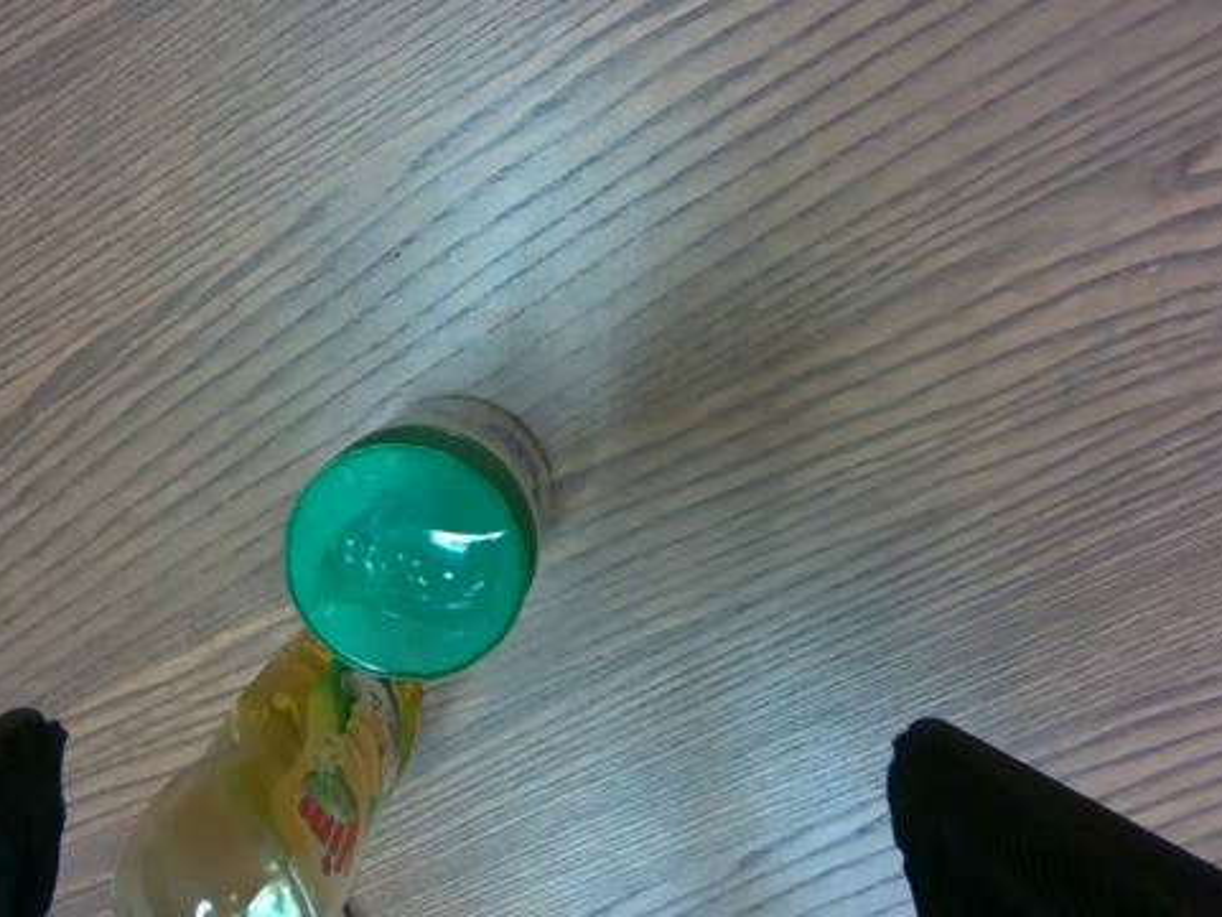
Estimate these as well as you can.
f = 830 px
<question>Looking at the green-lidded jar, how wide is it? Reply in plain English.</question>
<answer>I'd say 6.3 centimetres.</answer>
